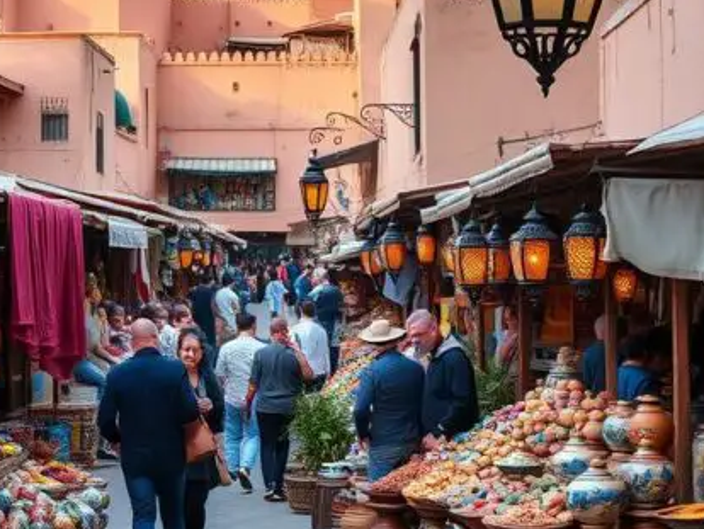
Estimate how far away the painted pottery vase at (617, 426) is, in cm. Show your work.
Endpoints: (618, 401), (615, 452)
Real span ≈ 24.6 cm
Apparent span = sqrt((618 - 615)^2 + (452 - 401)^2) = 51 px
Focal length ≈ 1990 px
Distance from the camera = focal length * real span / apparent span = 1990 * 24.6 / 51 = 959.9 cm
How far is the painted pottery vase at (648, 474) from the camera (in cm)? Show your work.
Endpoints: (644, 448), (644, 508)
Real span ≈ 27.3 cm
Apparent span = 508 - 448 = 60 px
Distance from the camera = focal length * real span / apparent span = 1990 * 27.3 / 60 = 905.5 cm
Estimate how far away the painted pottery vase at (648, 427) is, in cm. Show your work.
Endpoints: (651, 395), (651, 451)
Real span ≈ 25.8 cm
Apparent span = 451 - 395 = 56 px
Distance from the camera = focal length * real span / apparent span = 1990 * 25.8 / 56 = 916.8 cm
